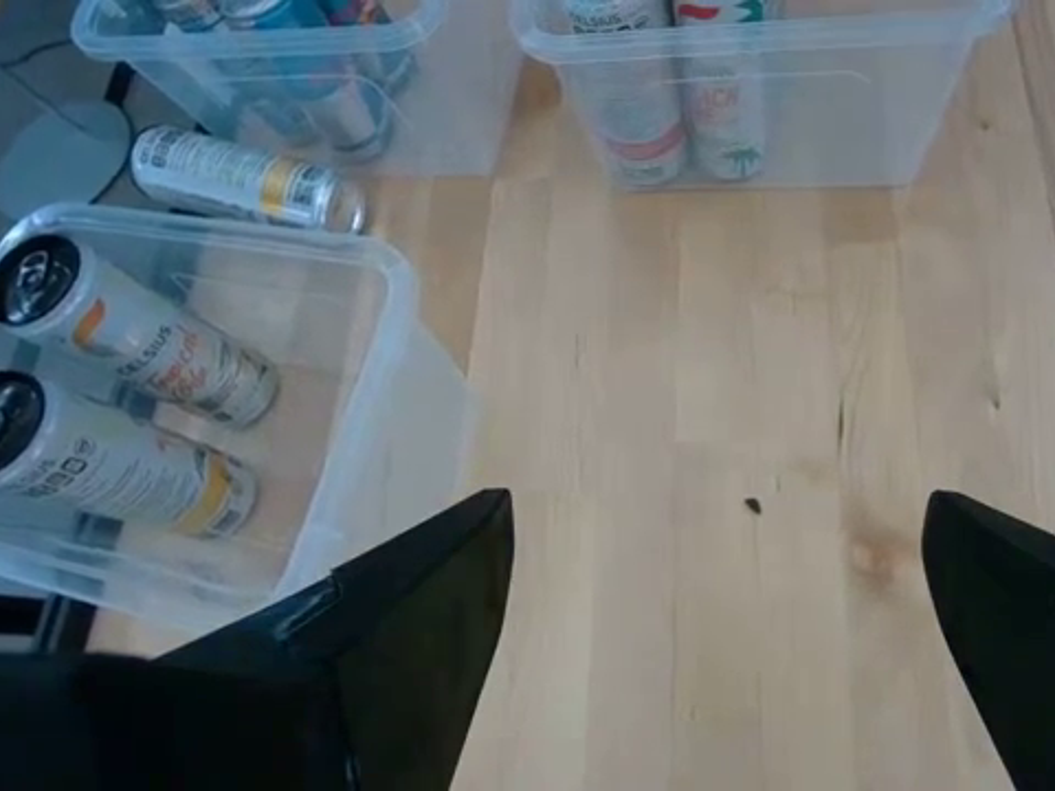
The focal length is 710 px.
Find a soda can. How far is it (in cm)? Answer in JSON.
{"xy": [36, 442], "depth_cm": 32.3}
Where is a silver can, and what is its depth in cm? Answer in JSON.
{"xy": [201, 174], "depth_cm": 49.5}
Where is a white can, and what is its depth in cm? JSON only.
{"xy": [627, 91], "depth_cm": 40.1}
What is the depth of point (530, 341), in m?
0.48
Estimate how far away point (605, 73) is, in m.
0.39
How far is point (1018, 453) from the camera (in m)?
0.40
